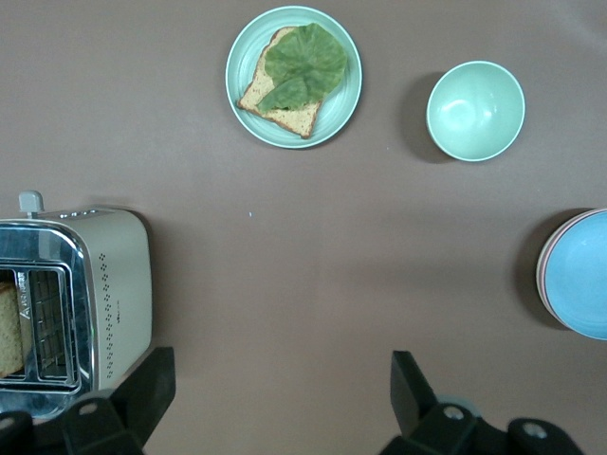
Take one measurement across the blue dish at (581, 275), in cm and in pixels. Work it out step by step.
Physical span ~ 16.8 cm
Edges: (571, 219), (571, 329)
Span in the image = 329 - 219 = 110 px
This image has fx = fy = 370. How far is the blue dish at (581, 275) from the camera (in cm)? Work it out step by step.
Distance = focal length * physical span / span in the image = 370 * 16.8 / 110 = 56.5 cm
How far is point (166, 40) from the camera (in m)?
0.55
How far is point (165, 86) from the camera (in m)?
0.56
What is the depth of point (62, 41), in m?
0.55
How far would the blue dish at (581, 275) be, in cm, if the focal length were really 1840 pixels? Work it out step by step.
Distance = focal length * physical span / span in the image = 1840 * 16.8 / 110 = 281.0 cm
